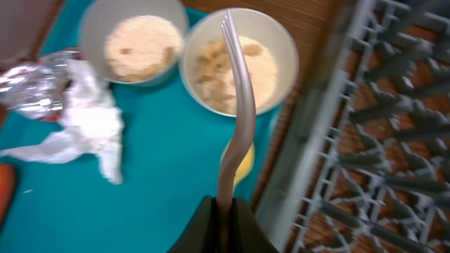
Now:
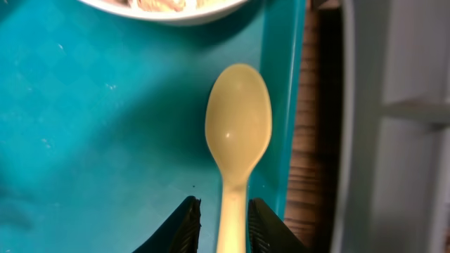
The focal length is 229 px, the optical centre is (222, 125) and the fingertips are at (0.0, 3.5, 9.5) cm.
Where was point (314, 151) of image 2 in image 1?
[263, 181]
